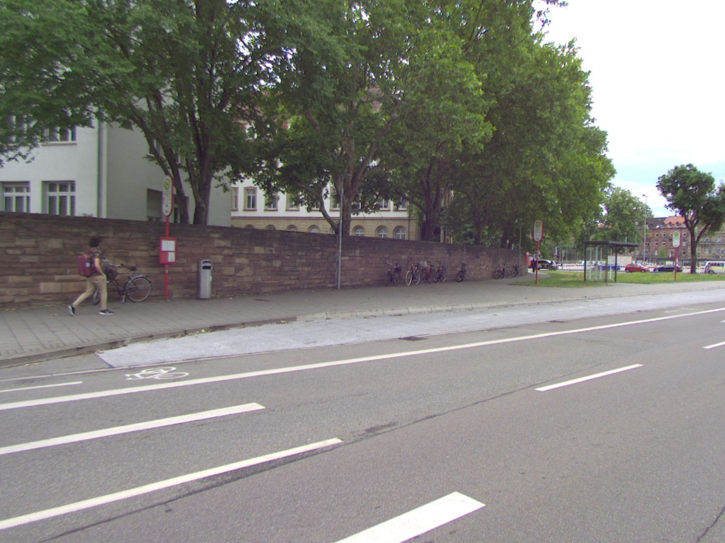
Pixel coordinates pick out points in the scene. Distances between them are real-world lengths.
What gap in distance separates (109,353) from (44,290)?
6.00 m

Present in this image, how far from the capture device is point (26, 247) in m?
13.0

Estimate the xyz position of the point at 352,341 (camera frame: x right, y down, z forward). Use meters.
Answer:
(-0.20, 1.39, 10.71)

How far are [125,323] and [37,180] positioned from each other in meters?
15.3

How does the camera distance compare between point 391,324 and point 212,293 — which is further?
point 212,293

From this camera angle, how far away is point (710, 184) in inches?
1950

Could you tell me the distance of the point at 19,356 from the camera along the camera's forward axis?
7858 millimetres

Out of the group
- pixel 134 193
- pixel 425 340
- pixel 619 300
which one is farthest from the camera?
pixel 134 193

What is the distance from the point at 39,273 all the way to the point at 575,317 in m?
15.0

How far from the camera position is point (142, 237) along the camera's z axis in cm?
1515

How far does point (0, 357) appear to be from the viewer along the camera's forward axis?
765 cm

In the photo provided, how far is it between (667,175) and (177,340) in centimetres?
5501

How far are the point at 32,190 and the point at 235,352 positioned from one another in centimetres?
1870

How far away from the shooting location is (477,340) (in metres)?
10.9

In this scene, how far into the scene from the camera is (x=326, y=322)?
13101 mm

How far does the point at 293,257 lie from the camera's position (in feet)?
64.3

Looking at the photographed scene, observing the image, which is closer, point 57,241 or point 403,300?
point 57,241

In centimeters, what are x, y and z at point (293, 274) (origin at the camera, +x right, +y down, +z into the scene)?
(-259, 10, 1965)

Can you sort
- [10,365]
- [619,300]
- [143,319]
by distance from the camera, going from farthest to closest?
[619,300] > [143,319] > [10,365]

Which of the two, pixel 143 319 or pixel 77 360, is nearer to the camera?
pixel 77 360

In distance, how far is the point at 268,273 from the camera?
61.3ft

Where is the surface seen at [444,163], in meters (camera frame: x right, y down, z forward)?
(5.06, -6.37, 31.51)

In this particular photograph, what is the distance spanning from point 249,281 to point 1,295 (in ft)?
23.4
